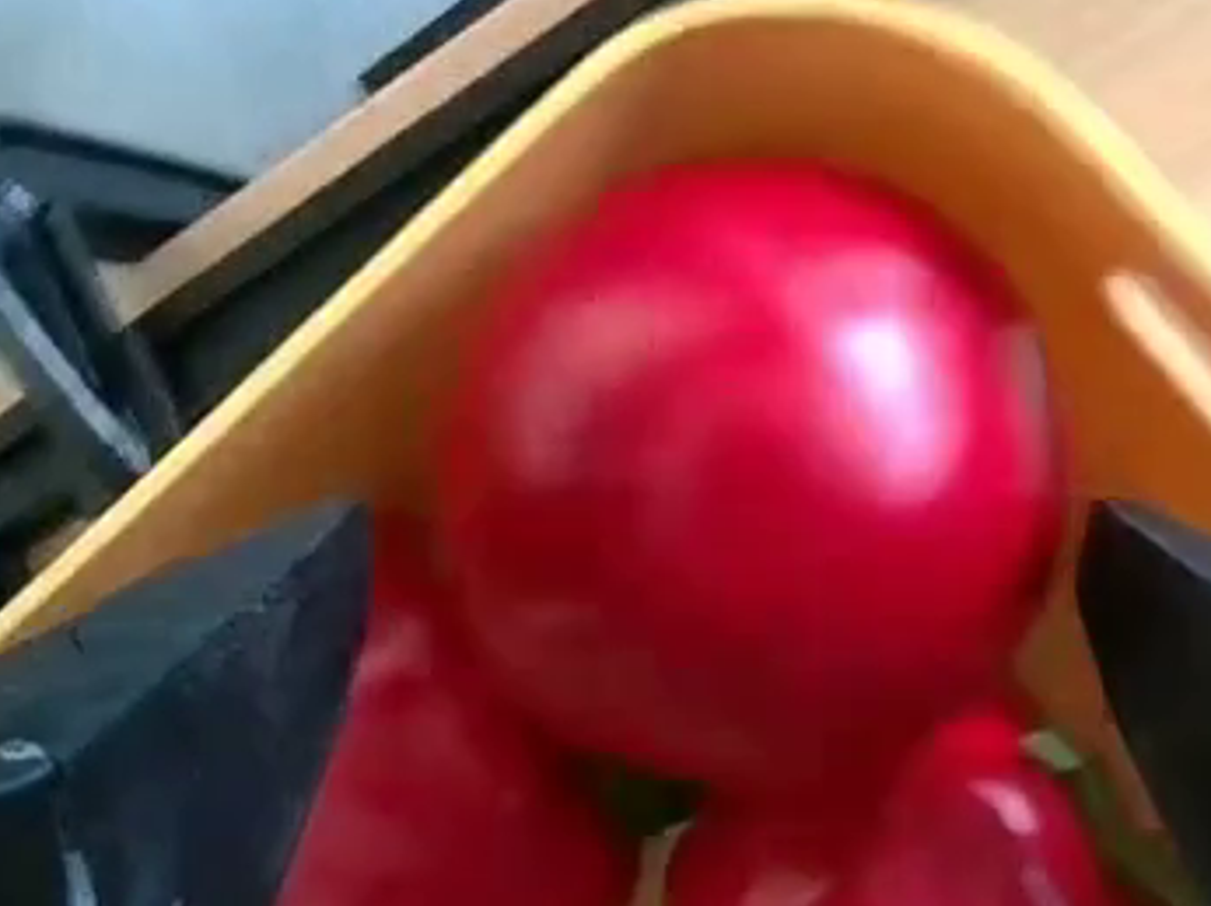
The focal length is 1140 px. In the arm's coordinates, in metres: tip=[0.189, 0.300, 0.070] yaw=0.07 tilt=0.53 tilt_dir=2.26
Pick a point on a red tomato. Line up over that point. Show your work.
Red tomato: pixel (743, 473)
Going straight down, the gripper lands at: (712, 555)
Offset right in the image ≈ 0.005 m
Offset up in the image ≈ 0.008 m
Image right, in the arm's axes = (cos(yaw), sin(yaw)) = (cos(0.07), sin(0.07)) = (0.998, 0.070)
Image up, in the arm's axes = (-sin(yaw), cos(yaw)) = (-0.070, 0.998)
Move = offset right × image right + offset up × image up = 0.005 × (0.998, 0.070) + 0.008 × (-0.070, 0.998) = (0.004, 0.008) m
Target = tip + move = (0.189, 0.300) + (0.004, 0.008) = (0.193, 0.308) m
Length of the move = √(0.004² + 0.008²) = 0.009 m
Lined up already (within 0.02 m)? 0.009 < 0.02, so yes
